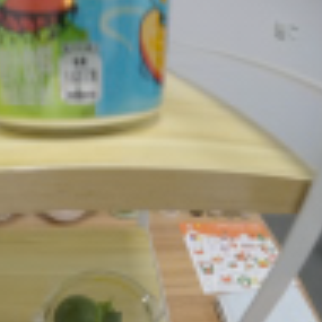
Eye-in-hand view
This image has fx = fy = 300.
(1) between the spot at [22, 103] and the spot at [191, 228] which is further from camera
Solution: The spot at [191, 228]
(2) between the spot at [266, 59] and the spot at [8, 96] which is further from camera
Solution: The spot at [266, 59]
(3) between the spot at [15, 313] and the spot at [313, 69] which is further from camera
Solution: The spot at [313, 69]
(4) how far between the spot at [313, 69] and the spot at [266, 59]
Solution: Roughly 19.3 inches
